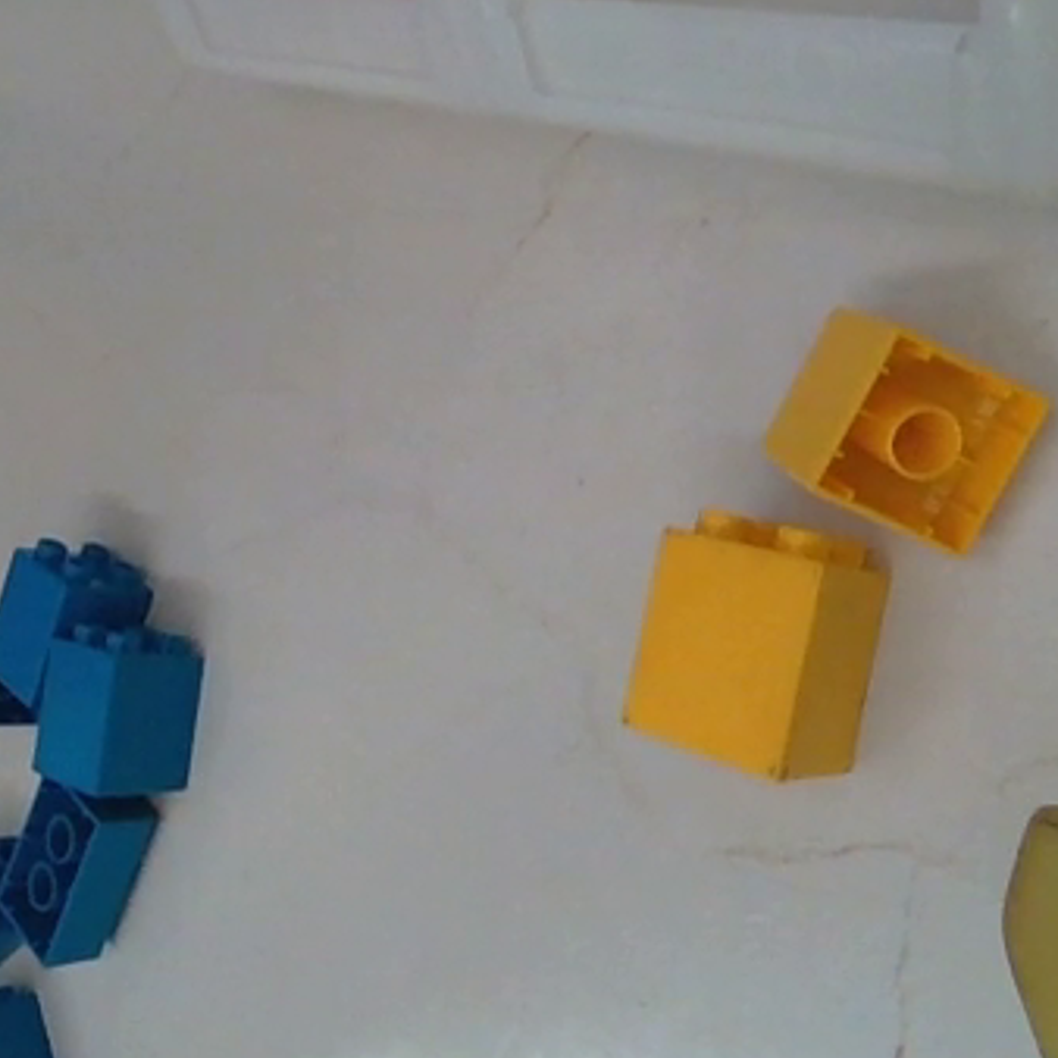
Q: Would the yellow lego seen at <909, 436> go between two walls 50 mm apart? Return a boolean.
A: True
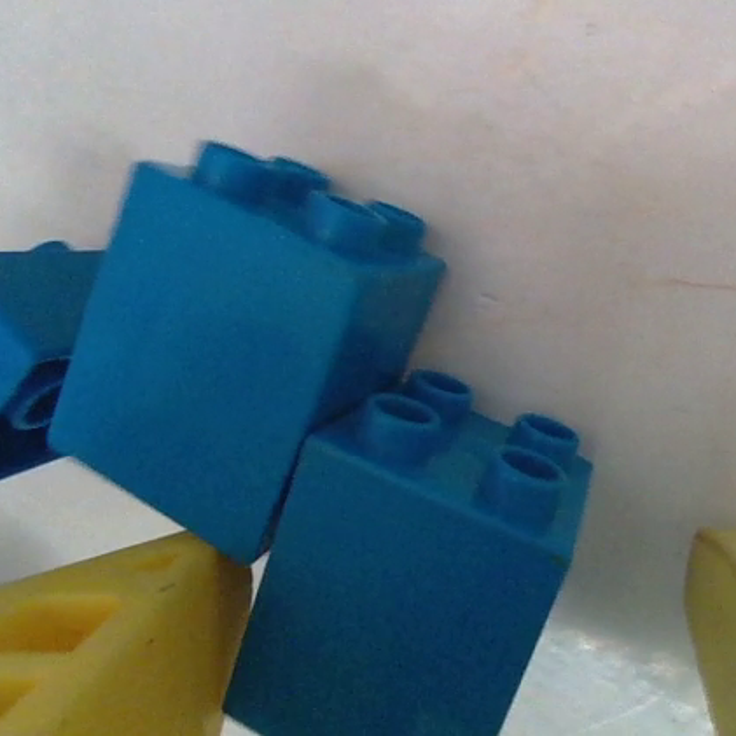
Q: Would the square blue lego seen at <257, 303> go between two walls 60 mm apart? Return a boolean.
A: True
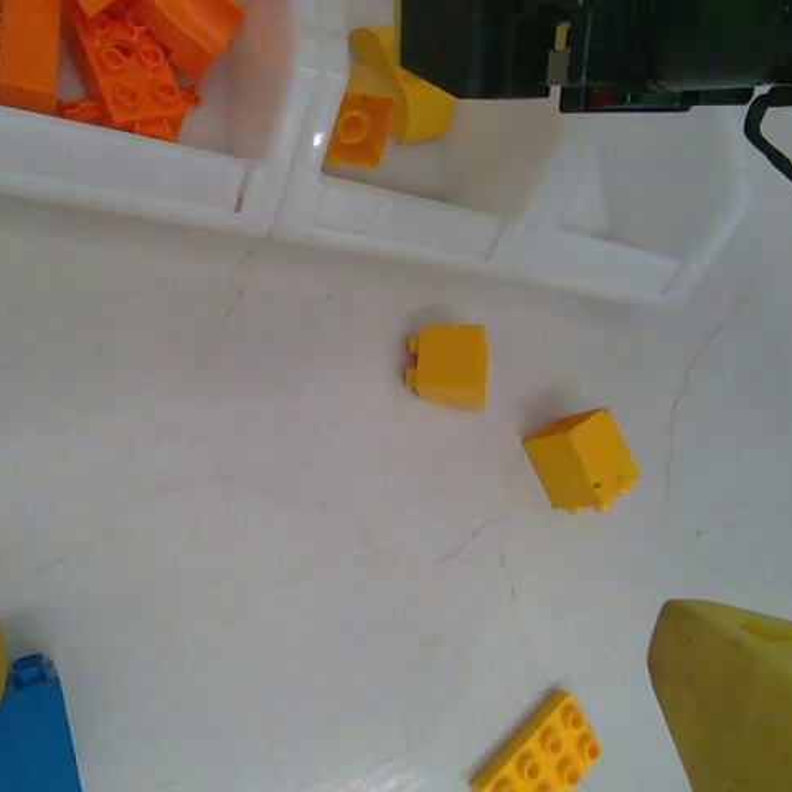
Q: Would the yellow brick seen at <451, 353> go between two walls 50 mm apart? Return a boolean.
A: True
